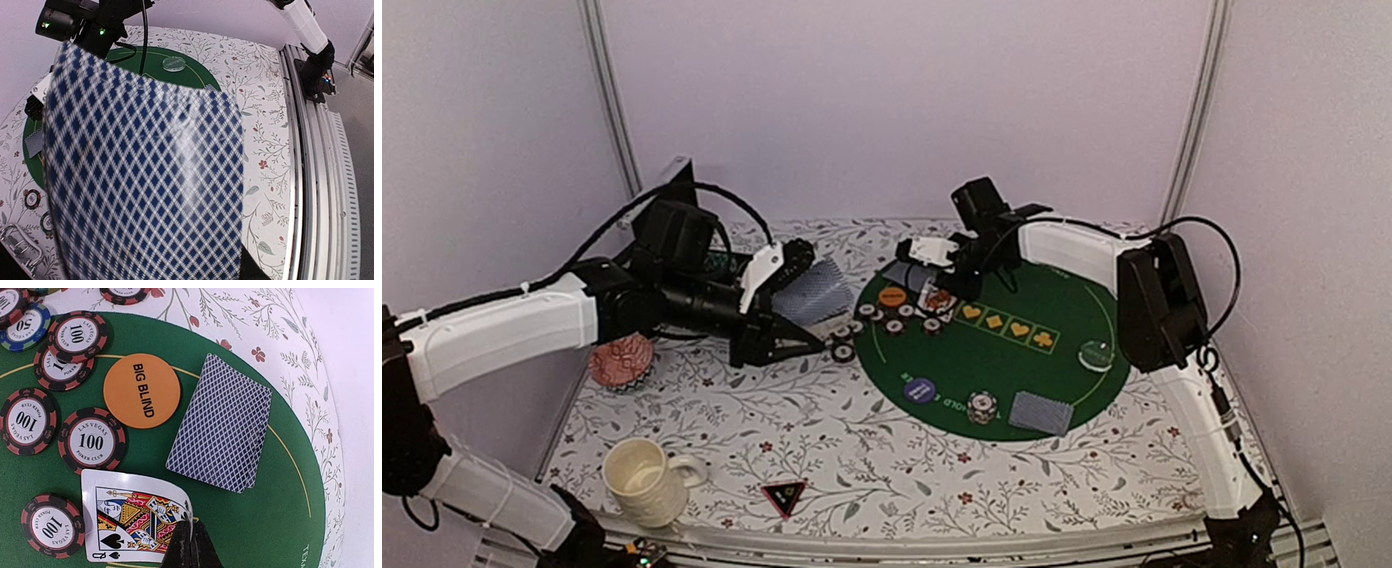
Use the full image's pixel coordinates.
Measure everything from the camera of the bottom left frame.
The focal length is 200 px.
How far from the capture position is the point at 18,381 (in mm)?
89

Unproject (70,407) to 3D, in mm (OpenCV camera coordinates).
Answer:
(-69, -11, 102)

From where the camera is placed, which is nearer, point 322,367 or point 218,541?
point 218,541

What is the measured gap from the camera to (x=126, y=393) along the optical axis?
11.4cm

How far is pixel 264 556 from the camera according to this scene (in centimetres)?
14.8

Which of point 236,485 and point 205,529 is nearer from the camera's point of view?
point 205,529

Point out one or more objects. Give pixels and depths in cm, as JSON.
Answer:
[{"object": "squared blue-backed card deck", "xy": [221, 422], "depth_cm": 13.4}, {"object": "orange round BIG BLIND button", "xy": [142, 391], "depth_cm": 11.7}]

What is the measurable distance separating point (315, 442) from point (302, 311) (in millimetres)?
196

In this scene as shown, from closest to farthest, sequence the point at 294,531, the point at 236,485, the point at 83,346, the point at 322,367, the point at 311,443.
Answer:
1. the point at 83,346
2. the point at 236,485
3. the point at 294,531
4. the point at 311,443
5. the point at 322,367

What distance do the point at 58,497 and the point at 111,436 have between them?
0.156ft

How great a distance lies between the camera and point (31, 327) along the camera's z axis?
9.1 centimetres

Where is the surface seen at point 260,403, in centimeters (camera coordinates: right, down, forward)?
(5.7, -1.9, 14.9)

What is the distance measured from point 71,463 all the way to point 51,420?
0.027 meters

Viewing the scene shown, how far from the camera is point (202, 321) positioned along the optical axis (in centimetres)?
14.9

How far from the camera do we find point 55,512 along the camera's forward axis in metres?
0.087

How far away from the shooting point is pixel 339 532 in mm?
216

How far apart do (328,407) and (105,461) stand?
0.260 meters

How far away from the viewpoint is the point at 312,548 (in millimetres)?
179
